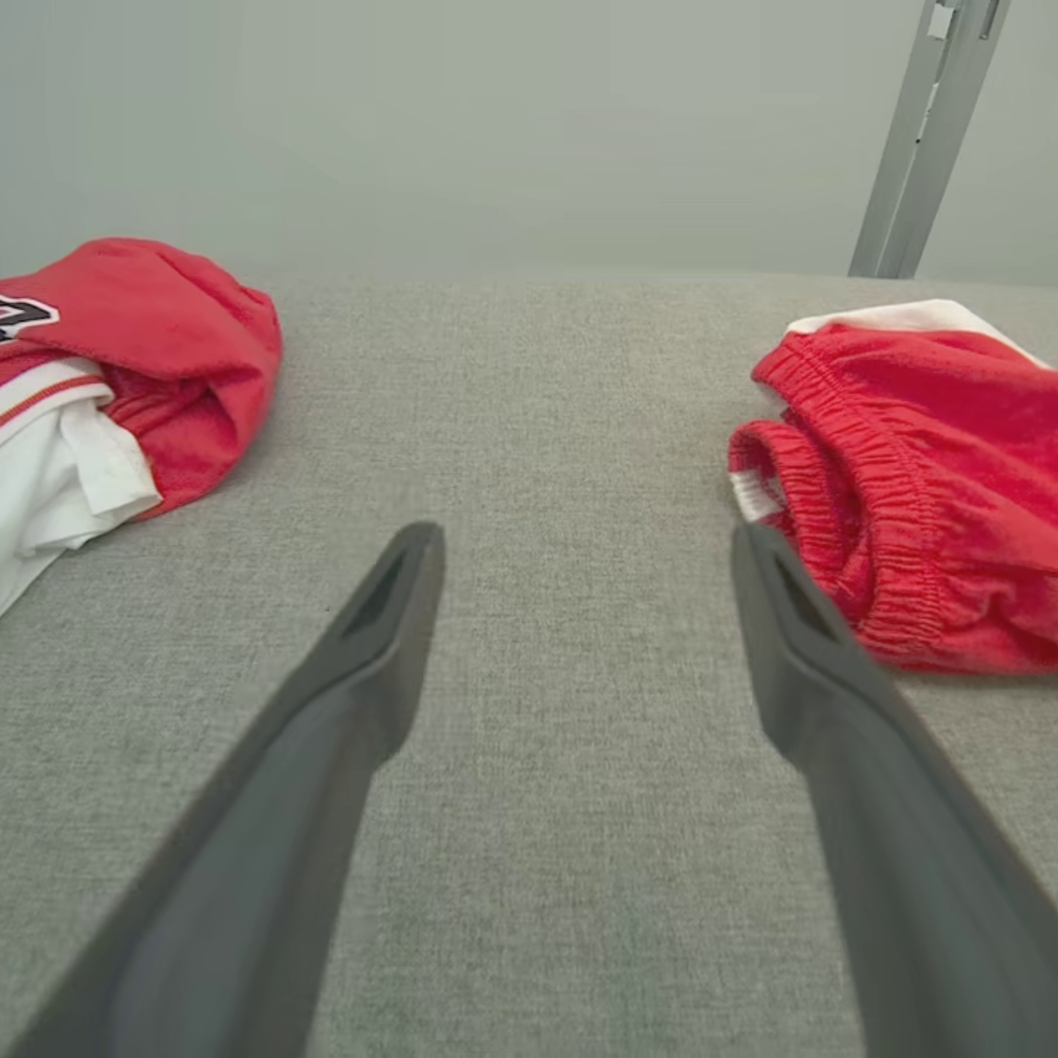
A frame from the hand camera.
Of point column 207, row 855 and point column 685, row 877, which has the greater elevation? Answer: point column 207, row 855
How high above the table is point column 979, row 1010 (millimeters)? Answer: 112
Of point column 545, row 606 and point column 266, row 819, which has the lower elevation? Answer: point column 545, row 606
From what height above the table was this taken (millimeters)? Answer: 173
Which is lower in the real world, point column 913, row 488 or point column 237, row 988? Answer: point column 913, row 488
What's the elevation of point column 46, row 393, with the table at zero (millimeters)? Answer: 36
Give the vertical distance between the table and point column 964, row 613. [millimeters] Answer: 25
